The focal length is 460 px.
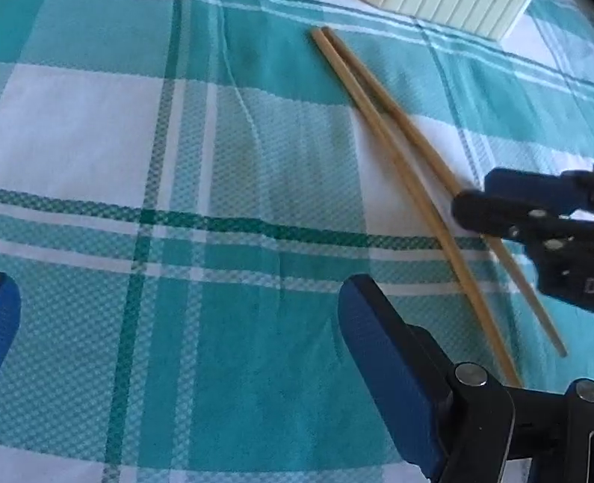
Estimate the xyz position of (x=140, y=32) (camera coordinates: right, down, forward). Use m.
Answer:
(-0.081, -0.112, 0.219)

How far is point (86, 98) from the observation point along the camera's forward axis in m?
0.190

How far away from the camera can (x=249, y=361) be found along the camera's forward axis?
0.164 meters

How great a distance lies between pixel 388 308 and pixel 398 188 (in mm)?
128

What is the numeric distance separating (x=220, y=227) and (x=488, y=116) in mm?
204

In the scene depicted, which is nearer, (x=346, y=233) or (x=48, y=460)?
(x=48, y=460)

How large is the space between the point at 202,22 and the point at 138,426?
0.212 meters

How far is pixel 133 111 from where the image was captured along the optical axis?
0.641 ft

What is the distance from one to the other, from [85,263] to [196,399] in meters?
0.065

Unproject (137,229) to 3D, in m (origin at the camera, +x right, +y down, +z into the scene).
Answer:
(-0.062, -0.004, 0.172)

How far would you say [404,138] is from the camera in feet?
0.794

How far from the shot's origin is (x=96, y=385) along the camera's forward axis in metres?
0.141

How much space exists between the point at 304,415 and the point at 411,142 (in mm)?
150

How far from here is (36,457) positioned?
12.3cm

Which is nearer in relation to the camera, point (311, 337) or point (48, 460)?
point (48, 460)

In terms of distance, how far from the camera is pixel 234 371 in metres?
0.160

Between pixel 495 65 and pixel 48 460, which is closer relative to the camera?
pixel 48 460

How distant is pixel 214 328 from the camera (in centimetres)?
16.5

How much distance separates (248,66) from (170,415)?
0.176 meters

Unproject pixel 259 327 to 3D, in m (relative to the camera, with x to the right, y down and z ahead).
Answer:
(-0.013, 0.032, 0.171)

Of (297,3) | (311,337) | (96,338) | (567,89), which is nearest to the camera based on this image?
(96,338)

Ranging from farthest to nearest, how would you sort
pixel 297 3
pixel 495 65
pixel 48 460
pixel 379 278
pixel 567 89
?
1. pixel 567 89
2. pixel 495 65
3. pixel 297 3
4. pixel 379 278
5. pixel 48 460

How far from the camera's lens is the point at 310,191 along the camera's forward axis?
207 mm
